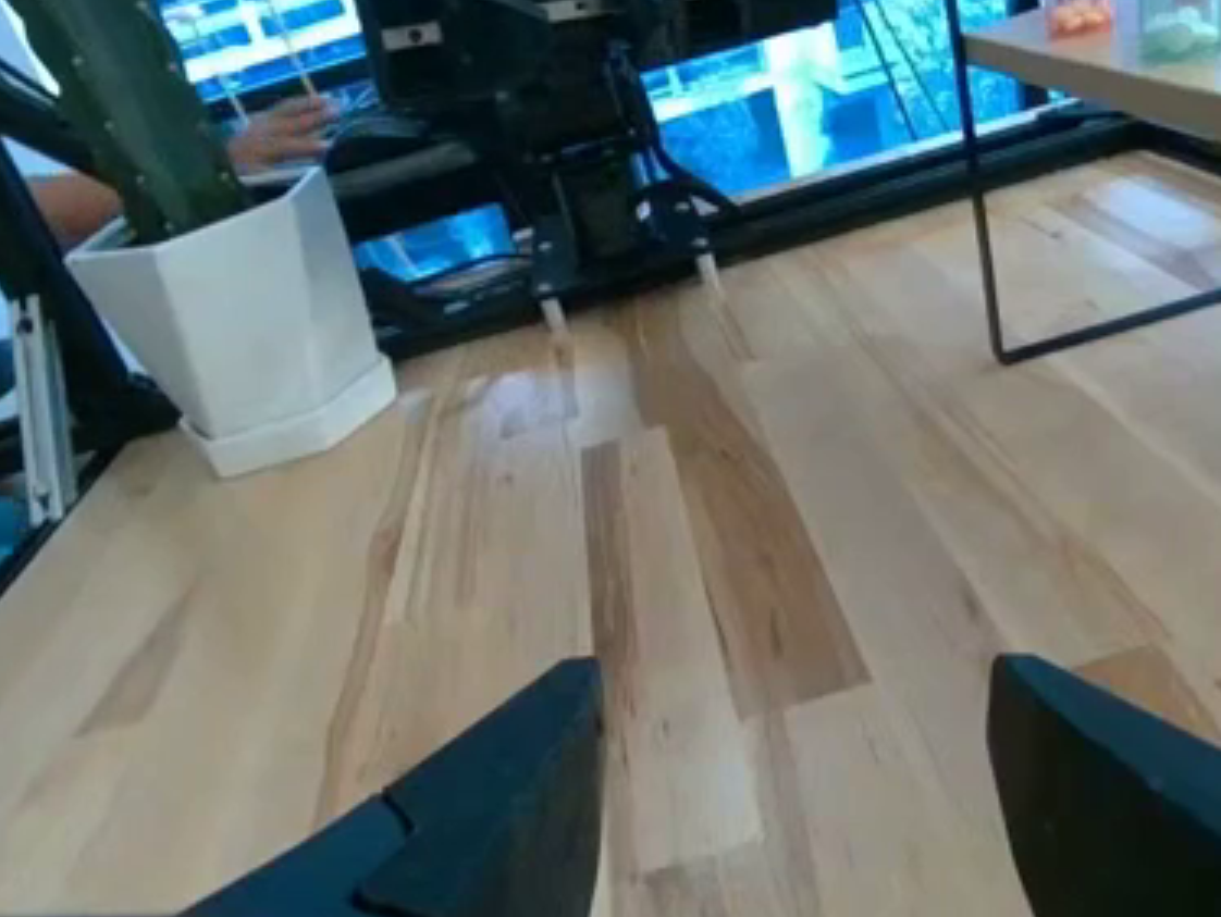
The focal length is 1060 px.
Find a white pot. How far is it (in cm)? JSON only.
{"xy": [230, 305], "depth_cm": 56.1}
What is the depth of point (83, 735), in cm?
41.5
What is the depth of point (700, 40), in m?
0.514
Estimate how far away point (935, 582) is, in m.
0.367
